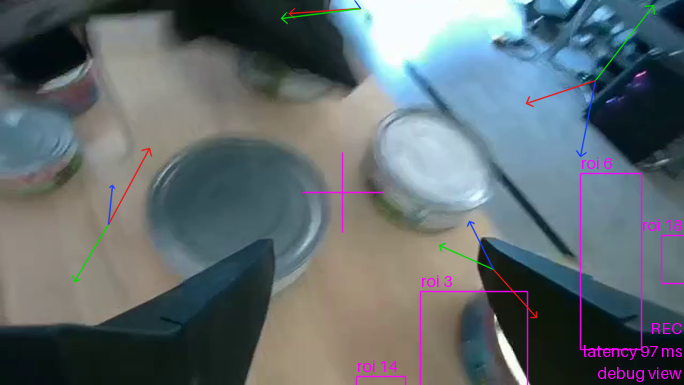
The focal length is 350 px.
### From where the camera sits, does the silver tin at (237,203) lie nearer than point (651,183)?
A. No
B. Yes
B. Yes

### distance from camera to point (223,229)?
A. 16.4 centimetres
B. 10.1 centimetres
A. 16.4 centimetres

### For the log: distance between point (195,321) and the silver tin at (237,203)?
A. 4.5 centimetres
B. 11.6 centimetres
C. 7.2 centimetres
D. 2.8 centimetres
B. 11.6 centimetres

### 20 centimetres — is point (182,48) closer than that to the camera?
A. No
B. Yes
A. No

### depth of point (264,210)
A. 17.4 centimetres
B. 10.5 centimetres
A. 17.4 centimetres

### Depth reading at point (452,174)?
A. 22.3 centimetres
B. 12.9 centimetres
A. 22.3 centimetres

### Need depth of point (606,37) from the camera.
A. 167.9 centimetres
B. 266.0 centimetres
B. 266.0 centimetres

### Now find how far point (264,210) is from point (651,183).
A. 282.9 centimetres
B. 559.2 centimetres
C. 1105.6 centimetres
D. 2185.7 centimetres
A. 282.9 centimetres

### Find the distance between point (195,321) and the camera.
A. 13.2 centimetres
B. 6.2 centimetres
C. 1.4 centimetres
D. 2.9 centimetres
B. 6.2 centimetres

